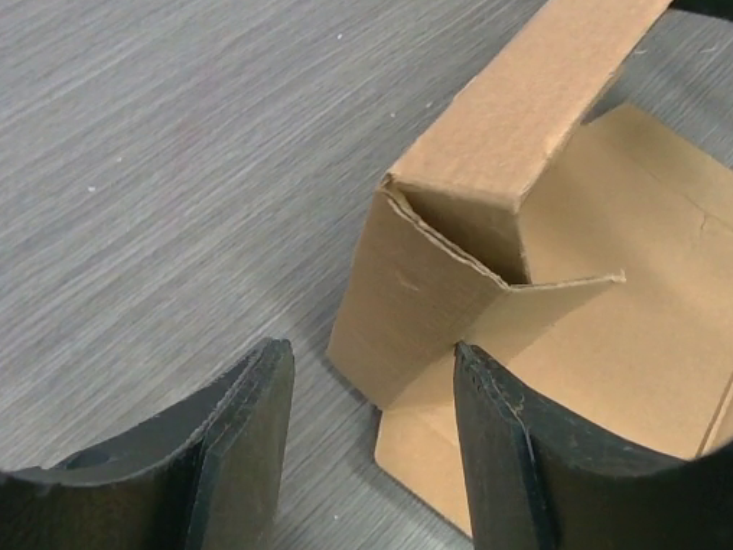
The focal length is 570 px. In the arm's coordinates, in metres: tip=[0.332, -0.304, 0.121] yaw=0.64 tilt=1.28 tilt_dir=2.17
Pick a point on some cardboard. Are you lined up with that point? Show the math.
Cardboard: pixel (606, 259)
Spot straight below the gripper: (347, 422)
Gap right in the picture ≈ 0.131 m
Gap up in the picture ≈ 0.083 m
Picture right, in the arm's axes = (cos(yaw), sin(yaw)) = (cos(0.64), sin(0.64)) = (0.802, 0.597)
Picture up, in the arm's axes = (-sin(yaw), cos(yaw)) = (-0.597, 0.802)
Move = gap right × picture right + gap up × picture up = 0.131 × (0.802, 0.597) + 0.083 × (-0.597, 0.802) = (0.056, 0.145) m
Target = tip + move = (0.332, -0.304) + (0.056, 0.145) = (0.388, -0.159) m
Distance to move = √(0.056² + 0.145²) = 0.155 m
Lined up (within 0.02 m)? 0.155 ≥ 0.02, so no
